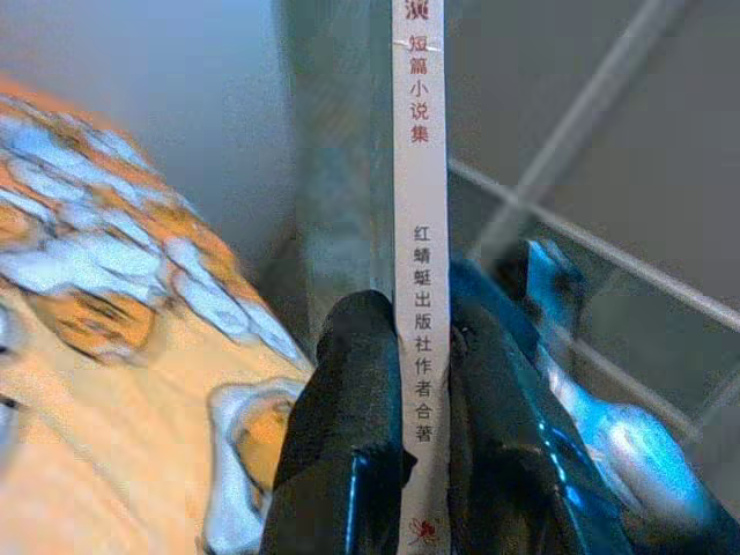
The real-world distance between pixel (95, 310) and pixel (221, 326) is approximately 0.163 meters.
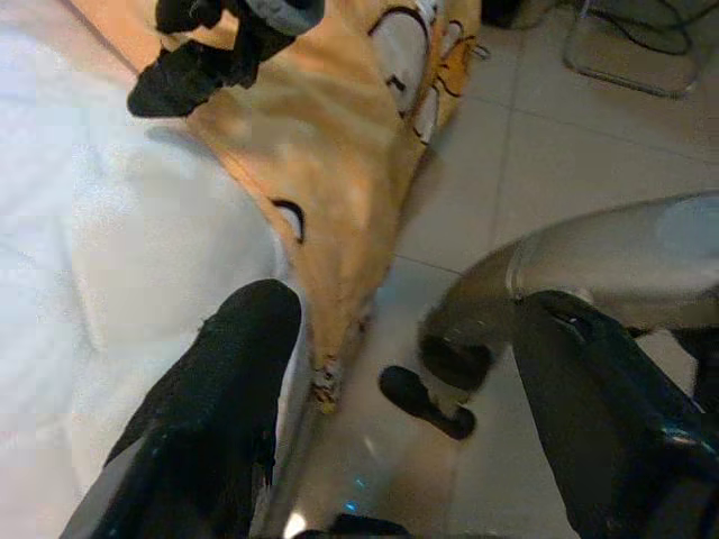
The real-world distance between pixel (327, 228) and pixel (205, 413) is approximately 0.263 meters.
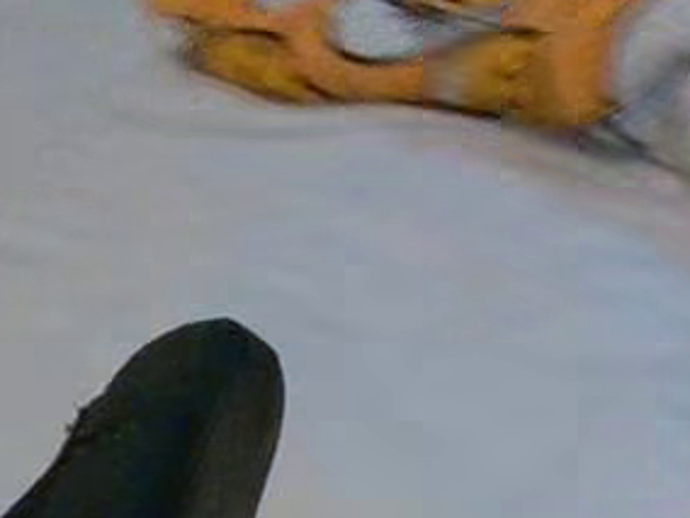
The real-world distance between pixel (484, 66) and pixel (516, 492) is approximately 0.283 meters.
